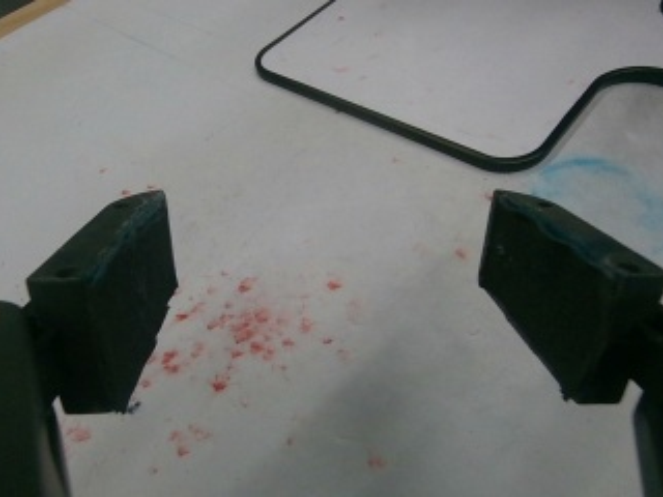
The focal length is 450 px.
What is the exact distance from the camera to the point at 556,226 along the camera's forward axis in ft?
0.296

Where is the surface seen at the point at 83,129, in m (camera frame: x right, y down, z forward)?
(-0.133, -0.064, 0.234)

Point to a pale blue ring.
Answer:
(616, 191)

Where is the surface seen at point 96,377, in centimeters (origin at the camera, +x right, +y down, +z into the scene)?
(-4.1, 2.2, 7.5)

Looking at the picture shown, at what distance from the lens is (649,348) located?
76 millimetres

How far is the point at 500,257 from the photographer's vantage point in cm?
10.6

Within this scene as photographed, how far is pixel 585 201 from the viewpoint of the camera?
0.547 ft

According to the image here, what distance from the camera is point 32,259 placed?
0.598ft

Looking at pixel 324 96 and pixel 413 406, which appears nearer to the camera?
pixel 413 406

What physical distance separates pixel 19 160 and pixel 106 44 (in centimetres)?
11.0

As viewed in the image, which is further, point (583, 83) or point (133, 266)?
point (583, 83)

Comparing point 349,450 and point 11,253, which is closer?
point 349,450

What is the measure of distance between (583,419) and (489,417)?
0.024 m

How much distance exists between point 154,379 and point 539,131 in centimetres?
17.4

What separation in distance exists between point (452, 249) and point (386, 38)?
0.453 feet

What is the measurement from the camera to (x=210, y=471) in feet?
0.414

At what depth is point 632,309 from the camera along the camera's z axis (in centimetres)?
7.7

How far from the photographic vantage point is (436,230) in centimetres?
16.7
